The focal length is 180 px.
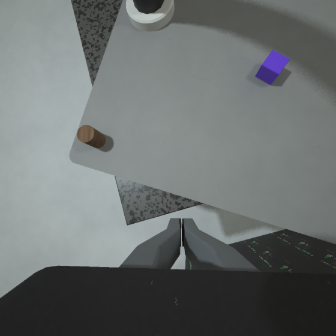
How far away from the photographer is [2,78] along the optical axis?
1.341 m

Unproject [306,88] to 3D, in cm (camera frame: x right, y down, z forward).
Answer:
(23.1, -13.2, 30.2)

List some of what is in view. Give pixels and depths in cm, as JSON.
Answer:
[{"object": "cylinder", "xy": [90, 136], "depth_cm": 29.1}, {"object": "cube", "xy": [271, 67], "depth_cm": 28.2}]

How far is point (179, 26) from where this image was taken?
1.121 feet

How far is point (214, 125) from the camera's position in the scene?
0.312 metres

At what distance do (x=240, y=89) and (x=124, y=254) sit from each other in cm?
109.0

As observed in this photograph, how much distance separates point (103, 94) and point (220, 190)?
0.276 metres

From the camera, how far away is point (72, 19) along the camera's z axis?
1330 mm

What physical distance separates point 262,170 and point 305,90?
0.497 ft

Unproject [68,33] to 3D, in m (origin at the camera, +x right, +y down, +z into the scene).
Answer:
(-0.726, -0.975, 1.320)

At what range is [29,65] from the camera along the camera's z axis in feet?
4.353

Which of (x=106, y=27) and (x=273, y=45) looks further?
(x=106, y=27)

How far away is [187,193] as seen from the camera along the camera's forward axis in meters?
0.304

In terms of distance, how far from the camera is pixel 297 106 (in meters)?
0.300

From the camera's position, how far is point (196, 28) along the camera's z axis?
337mm

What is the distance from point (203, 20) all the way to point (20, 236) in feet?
4.965

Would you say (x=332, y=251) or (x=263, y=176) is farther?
(x=332, y=251)

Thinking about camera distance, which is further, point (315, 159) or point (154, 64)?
point (154, 64)
